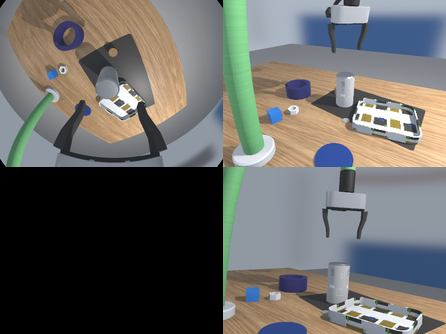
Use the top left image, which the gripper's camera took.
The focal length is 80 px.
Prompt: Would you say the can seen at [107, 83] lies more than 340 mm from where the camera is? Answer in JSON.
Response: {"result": false}

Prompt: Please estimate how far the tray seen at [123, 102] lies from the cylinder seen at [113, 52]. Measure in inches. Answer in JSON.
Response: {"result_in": 9.3}

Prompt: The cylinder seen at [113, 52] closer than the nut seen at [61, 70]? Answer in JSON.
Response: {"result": true}

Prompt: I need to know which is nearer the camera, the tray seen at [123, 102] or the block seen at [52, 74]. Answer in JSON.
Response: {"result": "block"}

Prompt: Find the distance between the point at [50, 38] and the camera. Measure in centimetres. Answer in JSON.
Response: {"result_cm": 25.1}

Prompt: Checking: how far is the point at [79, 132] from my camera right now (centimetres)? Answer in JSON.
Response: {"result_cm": 171.6}

